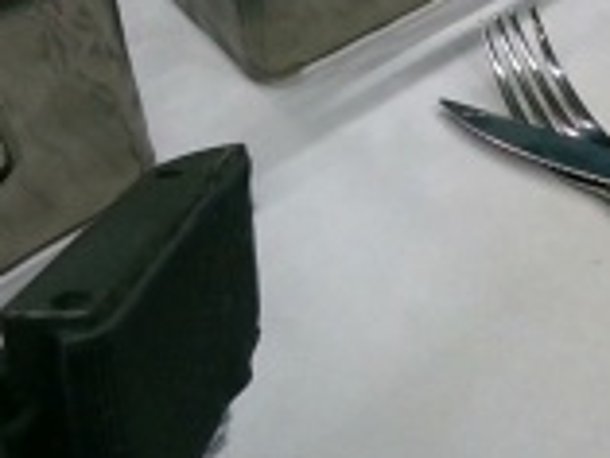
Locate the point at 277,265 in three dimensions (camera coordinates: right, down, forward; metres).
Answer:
(-0.006, 0.009, 0.227)

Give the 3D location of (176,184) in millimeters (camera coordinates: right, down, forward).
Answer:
(-12, -5, 89)

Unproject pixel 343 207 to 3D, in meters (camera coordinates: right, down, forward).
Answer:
(0.011, -0.006, 0.236)

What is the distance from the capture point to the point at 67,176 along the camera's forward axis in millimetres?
218

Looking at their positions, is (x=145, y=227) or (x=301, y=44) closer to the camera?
(x=145, y=227)

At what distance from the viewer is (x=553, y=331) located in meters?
0.209

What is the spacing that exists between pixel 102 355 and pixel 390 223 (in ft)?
0.550

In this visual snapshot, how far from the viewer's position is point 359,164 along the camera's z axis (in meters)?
0.244

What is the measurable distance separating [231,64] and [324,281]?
84 millimetres

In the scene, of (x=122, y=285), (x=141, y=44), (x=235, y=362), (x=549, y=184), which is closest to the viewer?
(x=122, y=285)

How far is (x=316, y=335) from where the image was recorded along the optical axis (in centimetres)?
21.4

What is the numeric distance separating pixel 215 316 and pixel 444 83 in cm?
18.7

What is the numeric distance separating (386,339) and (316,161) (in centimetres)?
6.0

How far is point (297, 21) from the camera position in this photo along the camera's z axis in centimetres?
24.7

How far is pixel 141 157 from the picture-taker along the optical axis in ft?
0.759

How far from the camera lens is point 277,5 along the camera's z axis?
23.8 centimetres

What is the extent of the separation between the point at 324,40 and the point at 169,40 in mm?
51

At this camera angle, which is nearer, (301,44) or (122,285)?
(122,285)

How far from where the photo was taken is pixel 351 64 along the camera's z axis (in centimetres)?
26.6

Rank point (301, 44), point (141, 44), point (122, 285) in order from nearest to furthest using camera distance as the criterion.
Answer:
point (122, 285) → point (301, 44) → point (141, 44)

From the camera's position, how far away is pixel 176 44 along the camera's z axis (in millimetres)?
275

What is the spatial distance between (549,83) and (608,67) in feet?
0.076
